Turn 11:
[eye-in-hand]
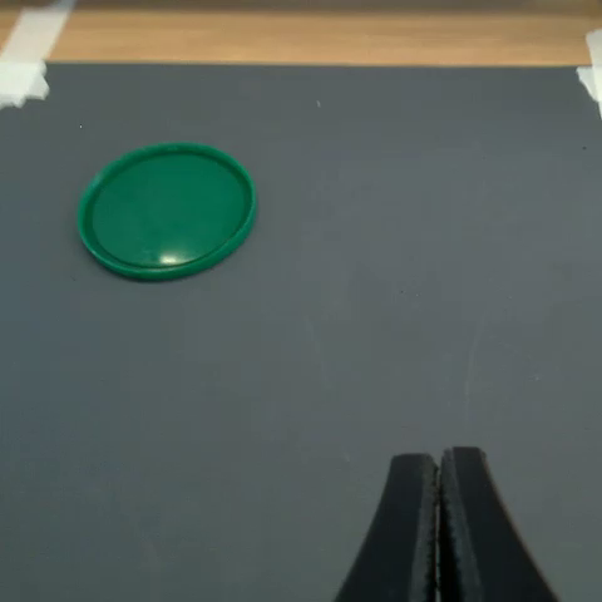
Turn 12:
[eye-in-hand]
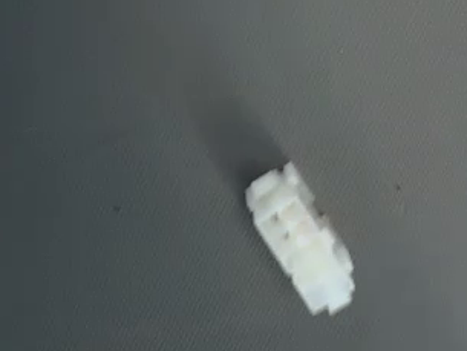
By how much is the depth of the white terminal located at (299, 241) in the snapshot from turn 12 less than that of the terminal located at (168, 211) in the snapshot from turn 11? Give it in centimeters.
20.0
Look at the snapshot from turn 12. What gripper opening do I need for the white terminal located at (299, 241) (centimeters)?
1.4
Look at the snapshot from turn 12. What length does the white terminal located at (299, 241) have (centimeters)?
3.2
